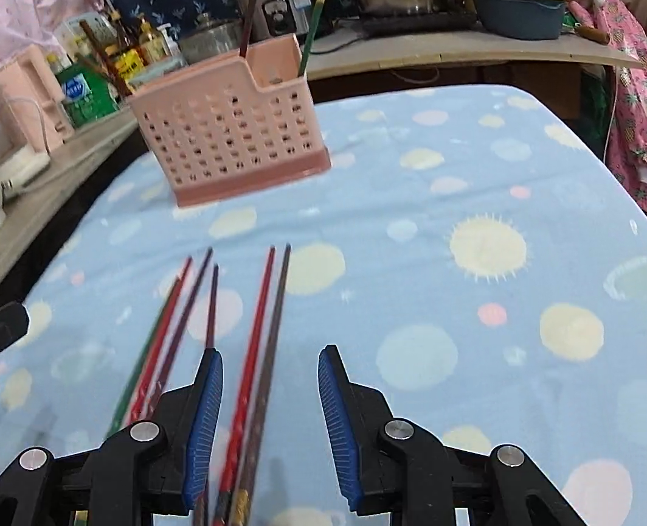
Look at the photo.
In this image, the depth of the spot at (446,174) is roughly 13.6 in.
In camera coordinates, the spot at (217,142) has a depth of 14.4 in.
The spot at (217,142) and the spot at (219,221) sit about 3.3 in from each other.
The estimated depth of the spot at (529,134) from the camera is 14.7 in.
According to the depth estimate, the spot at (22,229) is 14.5 in from the camera.
